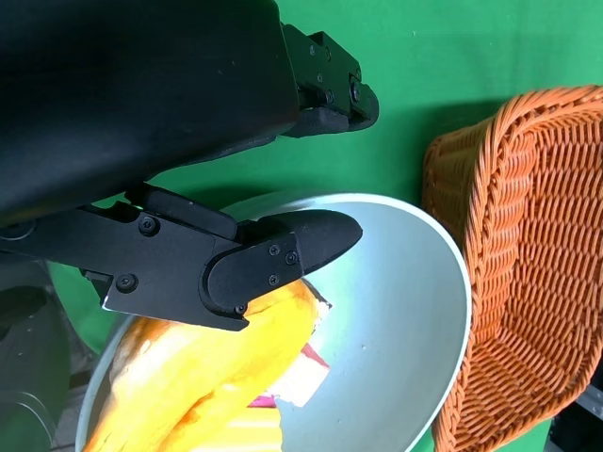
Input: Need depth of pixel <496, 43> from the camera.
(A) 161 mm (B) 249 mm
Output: (B)
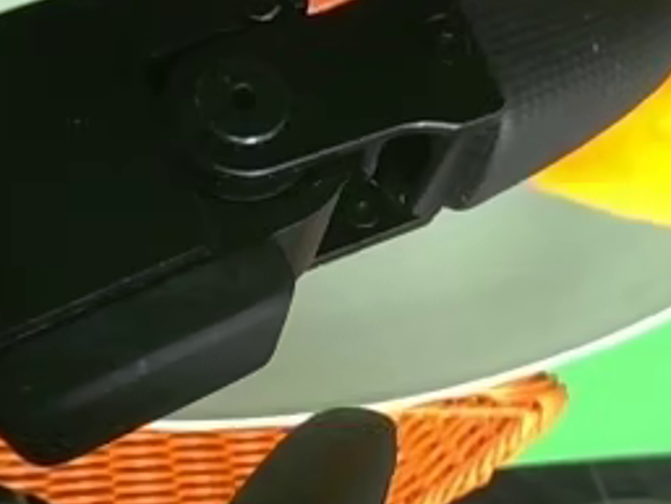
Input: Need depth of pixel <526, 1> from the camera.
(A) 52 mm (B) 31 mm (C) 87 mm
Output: (C)
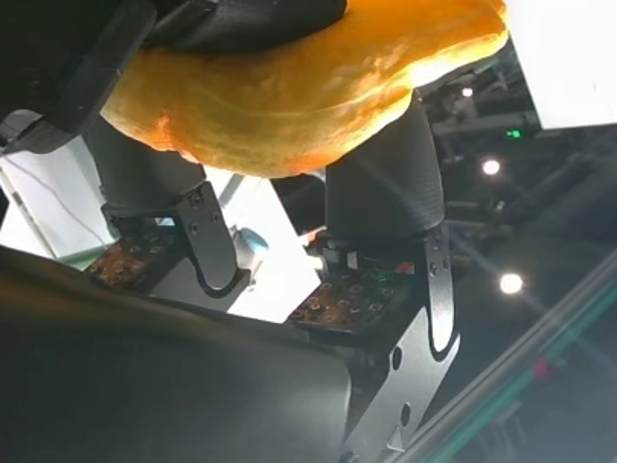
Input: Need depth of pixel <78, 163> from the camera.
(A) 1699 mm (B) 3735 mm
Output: (A)
